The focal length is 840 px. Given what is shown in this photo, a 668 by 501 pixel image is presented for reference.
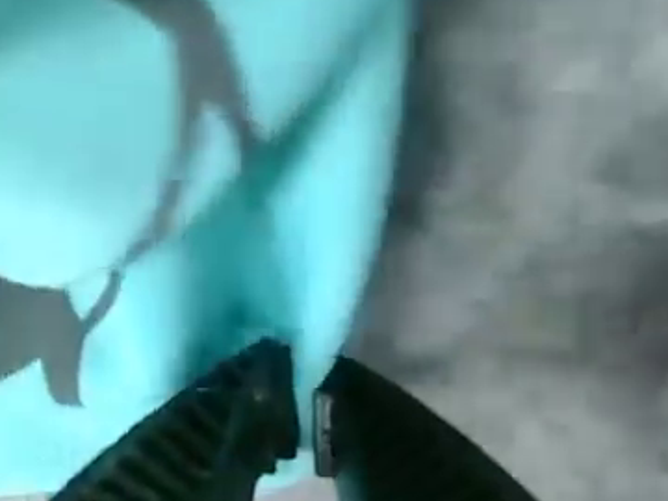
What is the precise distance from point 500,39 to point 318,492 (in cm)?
10.1

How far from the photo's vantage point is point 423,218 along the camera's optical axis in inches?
4.40

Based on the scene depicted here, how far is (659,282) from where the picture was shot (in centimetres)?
10.8

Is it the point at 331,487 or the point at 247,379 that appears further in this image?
the point at 331,487

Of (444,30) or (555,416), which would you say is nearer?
(444,30)

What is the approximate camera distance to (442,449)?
0.349 ft

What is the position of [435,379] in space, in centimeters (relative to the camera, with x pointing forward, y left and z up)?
(13.2, -1.6, -2.0)

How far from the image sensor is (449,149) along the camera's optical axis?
104 mm

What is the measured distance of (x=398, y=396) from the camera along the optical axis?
0.12m

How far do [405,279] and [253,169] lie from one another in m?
0.03

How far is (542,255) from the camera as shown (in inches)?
4.35

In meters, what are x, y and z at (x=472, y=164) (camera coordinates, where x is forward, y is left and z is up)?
(0.104, -0.017, 0.011)

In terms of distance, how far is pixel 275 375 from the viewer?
0.12 meters

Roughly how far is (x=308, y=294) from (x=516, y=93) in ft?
0.14

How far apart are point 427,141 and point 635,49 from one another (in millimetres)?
26

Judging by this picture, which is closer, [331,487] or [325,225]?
[325,225]

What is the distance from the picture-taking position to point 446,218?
111 millimetres
